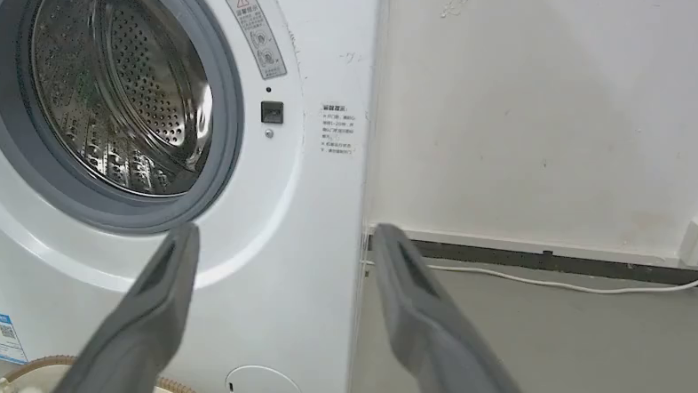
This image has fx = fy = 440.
How far does the camera sit from point (555, 265)? 104.5 centimetres.
Point (671, 1) and point (312, 88): distance? 74.2 centimetres.
Distance from camera: which is greater, point (671, 1) or point (144, 27)? Point (671, 1).
Which is farther from the spot the photo was taken from, point (489, 88) or point (328, 196)? Point (489, 88).
